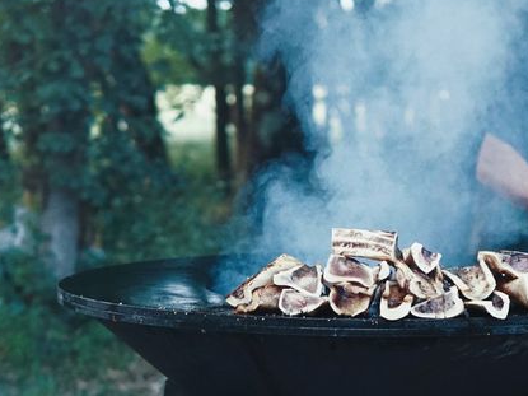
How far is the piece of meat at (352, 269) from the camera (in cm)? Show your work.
Endpoints: (324, 268), (375, 276)
Physical size ≈ 13.4 cm
Size in pixels = √((375 − 324)² + (276 − 268)²) = 52 px
Focal length ≈ 1020 px
Depth = focal length × physical size ÷ size in pixels = 1020 × 13.4 ÷ 52 = 262.8 cm
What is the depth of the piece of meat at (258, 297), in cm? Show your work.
Endpoints: (235, 306), (278, 303)
Physical size ≈ 11.0 cm
Size in pixels = √((278 − 235)² + (306 − 303)²) = 43 px
Depth = focal length × physical size ÷ size in pixels = 1020 × 11.0 ÷ 43 = 260.9 cm
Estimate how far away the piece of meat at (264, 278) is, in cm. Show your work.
Endpoints: (230, 306), (294, 257)
Physical size ≈ 20.9 cm
Size in pixels = √((294 − 230)² + (306 − 257)²) = 81 px
Depth = focal length × physical size ÷ size in pixels = 1020 × 20.9 ÷ 81 = 263.2 cm
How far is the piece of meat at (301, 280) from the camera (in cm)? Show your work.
Endpoints: (272, 278), (323, 284)
Physical size ≈ 13.1 cm
Size in pixels = √((323 − 272)² + (284 − 278)²) = 51 px
Depth = focal length × physical size ÷ size in pixels = 1020 × 13.1 ÷ 51 = 262.0 cm
